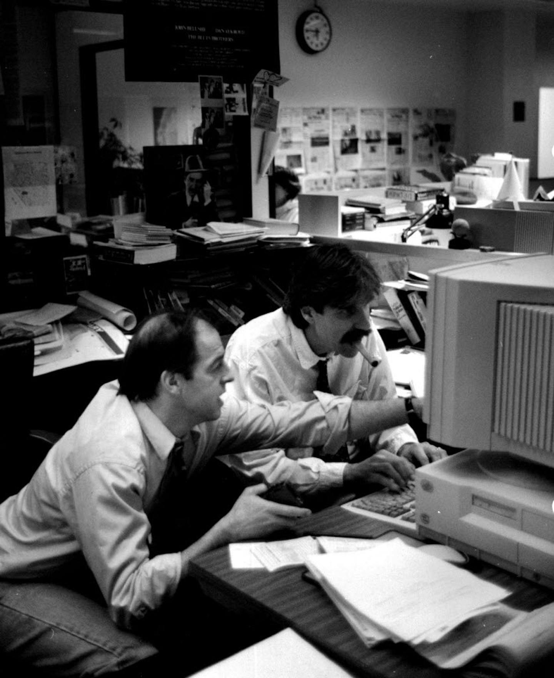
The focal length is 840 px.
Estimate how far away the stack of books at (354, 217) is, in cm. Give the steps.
Edges: (347, 205), (347, 232)
Actual span ≈ 12.9 cm
Span in pixels = 232 − 205 = 27 px
Distance from the camera = focal length × actual span / span in pixels = 840 × 12.9 / 27 = 401.3 cm
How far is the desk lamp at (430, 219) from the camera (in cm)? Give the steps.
Edges: (447, 193), (403, 242)
Actual span ≈ 30.3 cm
Span in pixels = √((447 − 403)² + (242 − 193)²) = 66 px
Distance from the camera = focal length × actual span / span in pixels = 840 × 30.3 / 66 = 385.6 cm
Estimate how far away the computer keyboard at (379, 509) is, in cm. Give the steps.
Edges: (341, 507), (416, 507)
Actual span ≈ 15.8 cm
Span in pixels = 416 − 341 = 75 px
Distance from the camera = focal length × actual span / span in pixels = 840 × 15.8 / 75 = 177.0 cm
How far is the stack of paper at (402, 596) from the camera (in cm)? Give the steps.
Edges: (310, 556), (491, 644)
Actual span ≈ 31.2 cm
Span in pixels = √((491 − 310)² + (644 − 556)²) = 201 px
Distance from the camera = focal length × actual span / span in pixels = 840 × 31.2 / 201 = 130.4 cm
